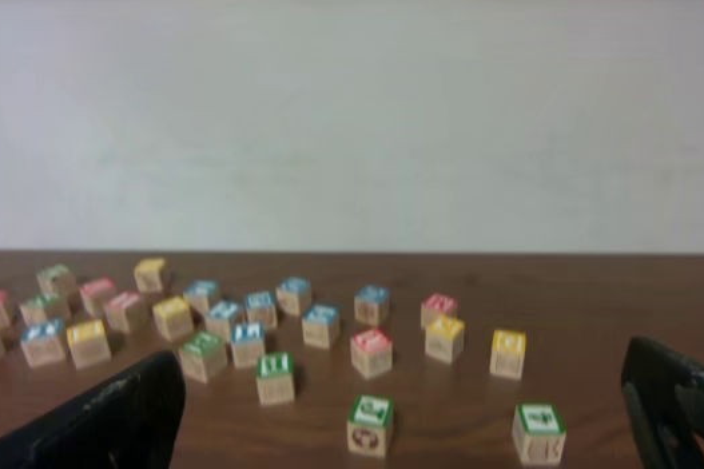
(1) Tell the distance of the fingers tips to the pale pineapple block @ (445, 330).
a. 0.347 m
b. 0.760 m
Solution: a
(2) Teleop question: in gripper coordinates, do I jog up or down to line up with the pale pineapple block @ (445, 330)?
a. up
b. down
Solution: b
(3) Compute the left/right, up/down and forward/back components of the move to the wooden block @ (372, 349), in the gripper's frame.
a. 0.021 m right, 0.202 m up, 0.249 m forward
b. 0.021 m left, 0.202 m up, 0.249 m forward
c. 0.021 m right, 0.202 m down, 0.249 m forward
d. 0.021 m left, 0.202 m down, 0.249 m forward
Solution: d
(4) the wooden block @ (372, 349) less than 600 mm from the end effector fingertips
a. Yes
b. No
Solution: a
